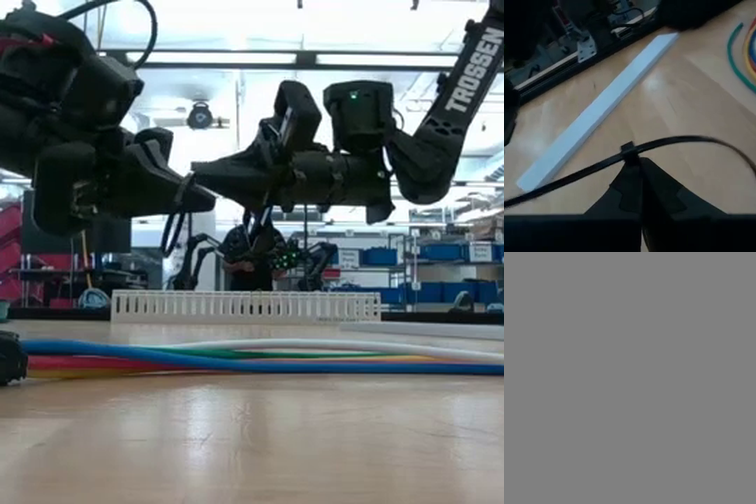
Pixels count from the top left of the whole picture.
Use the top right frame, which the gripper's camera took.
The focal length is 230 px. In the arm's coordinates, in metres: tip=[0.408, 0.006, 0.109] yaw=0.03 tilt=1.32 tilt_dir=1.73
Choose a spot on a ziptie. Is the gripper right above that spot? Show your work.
Ziptie: pixel (712, 141)
Where the gripper would land: (643, 167)
Gap right in the image ≈ 0.043 m
Gap up in the image ≈ 0.109 m
Image right, in the arm's axes = (cos(yaw), sin(yaw)) = (cos(0.03), sin(0.03)) = (1.000, 0.030)
Image up, in the arm's axes = (-sin(yaw), cos(yaw)) = (-0.030, 1.000)
Move = gap right · image right + gap up · image up = 0.043 · (1.000, 0.030) + 0.109 · (-0.030, 1.000) = (0.040, 0.110) m
Goal = tip + move = (0.408, 0.006) + (0.040, 0.110) = (0.448, 0.116) m
Length of the move = √(0.040² + 0.110²) = 0.117 m
Lined up (within 0.02 m)? 0.117 ≥ 0.02, so no
